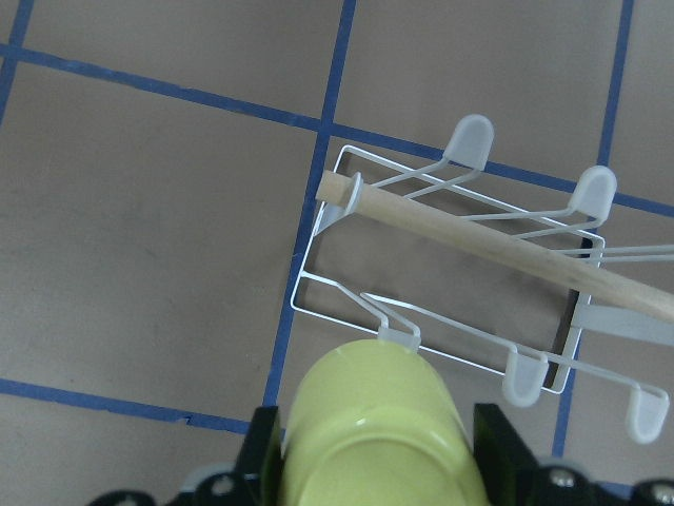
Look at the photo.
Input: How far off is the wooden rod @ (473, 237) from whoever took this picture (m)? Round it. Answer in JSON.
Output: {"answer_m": 0.21}
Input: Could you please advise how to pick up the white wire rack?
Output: Grip its frame and lift gently.
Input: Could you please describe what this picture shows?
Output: A smooth, rounded green object is at the gripper, above a white wire rack with a wooden rod resting across it on a grey surface marked with blue lines.
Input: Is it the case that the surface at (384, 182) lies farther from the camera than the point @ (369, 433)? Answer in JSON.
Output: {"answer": true}
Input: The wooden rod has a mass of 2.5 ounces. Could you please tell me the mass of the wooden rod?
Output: 2.5 ounces.
